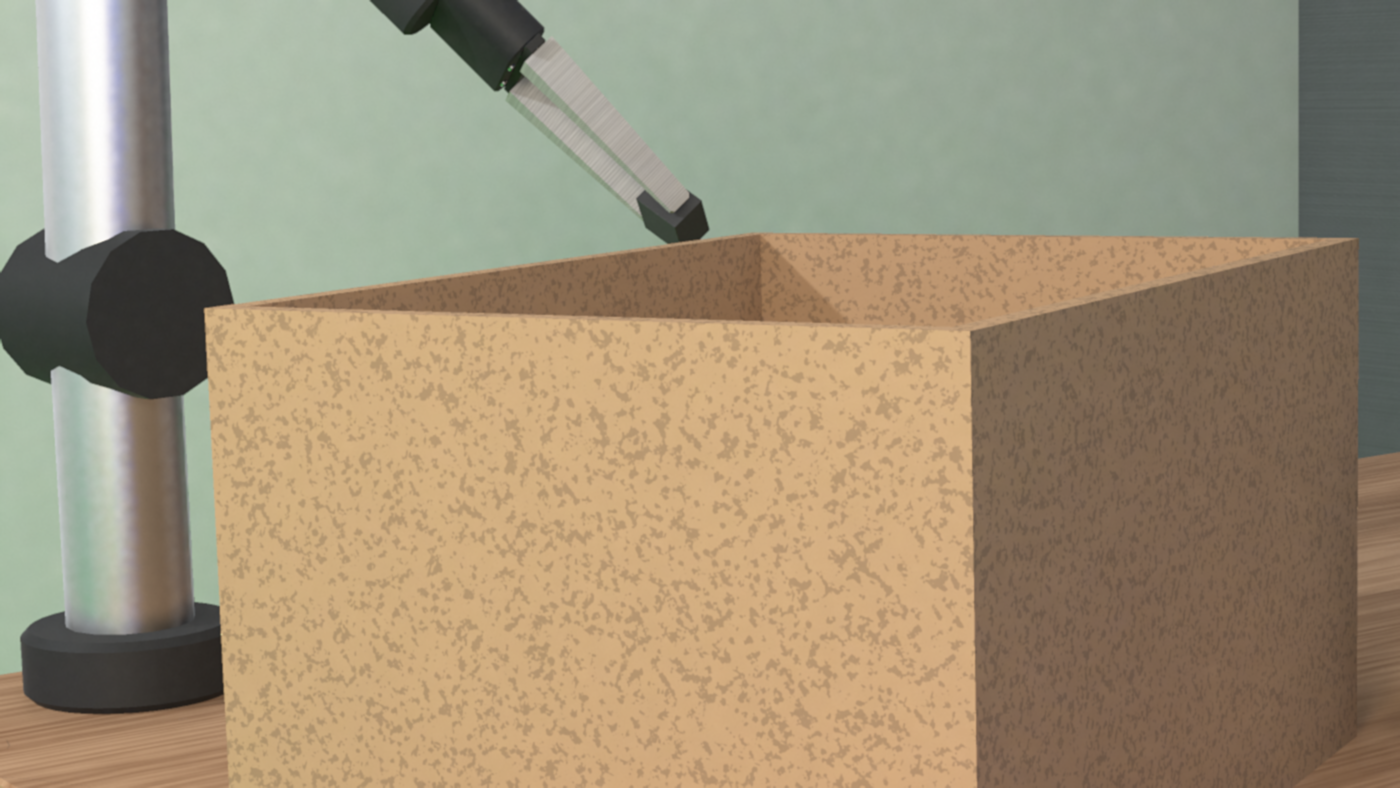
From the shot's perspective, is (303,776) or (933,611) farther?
(303,776)

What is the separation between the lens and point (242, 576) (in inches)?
36.95

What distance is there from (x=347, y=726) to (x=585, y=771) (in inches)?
3.95

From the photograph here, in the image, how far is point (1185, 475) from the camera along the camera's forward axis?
0.947 metres

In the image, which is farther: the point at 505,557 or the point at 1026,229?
the point at 1026,229

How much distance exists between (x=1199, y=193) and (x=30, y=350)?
3722 mm

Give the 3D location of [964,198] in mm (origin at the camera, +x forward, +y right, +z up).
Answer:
(4473, 454, 336)

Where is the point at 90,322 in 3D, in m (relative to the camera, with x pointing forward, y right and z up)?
(1.220, -0.286, 0.034)

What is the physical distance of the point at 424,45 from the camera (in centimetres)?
390.5

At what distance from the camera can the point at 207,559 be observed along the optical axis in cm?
379.4

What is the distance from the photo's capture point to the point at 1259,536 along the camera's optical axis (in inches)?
40.25

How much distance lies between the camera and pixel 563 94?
4.878 feet

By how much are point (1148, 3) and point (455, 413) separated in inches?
155.06

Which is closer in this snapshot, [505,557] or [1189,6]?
[505,557]

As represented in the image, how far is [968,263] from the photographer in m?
1.205

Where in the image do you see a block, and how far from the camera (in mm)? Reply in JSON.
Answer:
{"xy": [675, 222], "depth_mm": 1508}

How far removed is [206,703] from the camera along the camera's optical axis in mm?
1269

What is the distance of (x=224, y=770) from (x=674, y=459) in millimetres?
393
